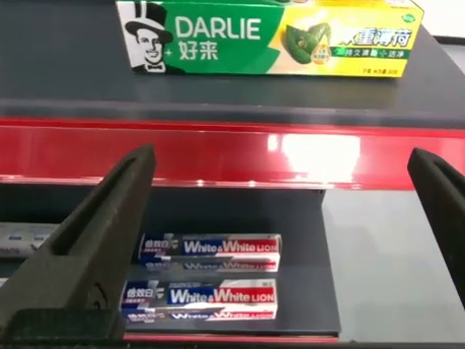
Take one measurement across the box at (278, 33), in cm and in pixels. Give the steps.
Real size: about 19.3 cm
Edge pixels: (121, 27), (415, 40)
Apparent size = sqrt((415 - 121)^2 + (40 - 27)^2) = 294 px
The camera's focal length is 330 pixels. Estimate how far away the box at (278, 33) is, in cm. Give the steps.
Distance = focal length * real size / apparent size = 330 * 19.3 / 294 = 21.7 cm
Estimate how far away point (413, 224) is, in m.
1.231
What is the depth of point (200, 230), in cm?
59.7
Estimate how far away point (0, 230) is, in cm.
52.2
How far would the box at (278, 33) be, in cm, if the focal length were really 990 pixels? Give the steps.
Distance = focal length * real size / apparent size = 990 * 19.3 / 294 = 65.0 cm
